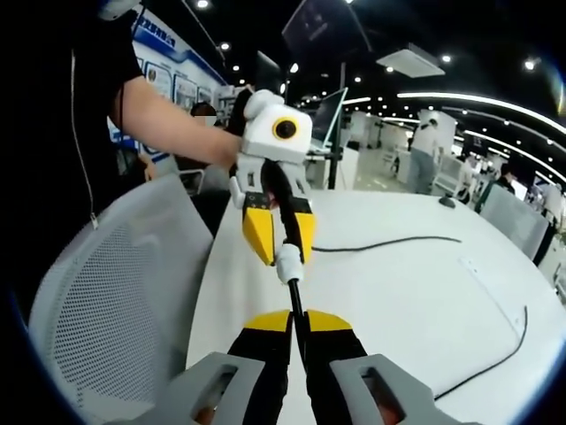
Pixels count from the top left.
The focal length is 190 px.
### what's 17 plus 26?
43

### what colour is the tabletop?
the tabletop is white.

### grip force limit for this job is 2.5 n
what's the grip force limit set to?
2.5 n

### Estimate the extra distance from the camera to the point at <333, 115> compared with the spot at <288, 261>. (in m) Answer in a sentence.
Along the optical axis, the point at <333, 115> lies beyond the spot at <288, 261> by 0.441 m.

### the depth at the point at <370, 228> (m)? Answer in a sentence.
Looking through the camera, the point at <370, 228> is about 0.450 m away.

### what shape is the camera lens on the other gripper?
it's round.

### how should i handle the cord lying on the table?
pick it up gently and avoid yanking or bending it sharply.

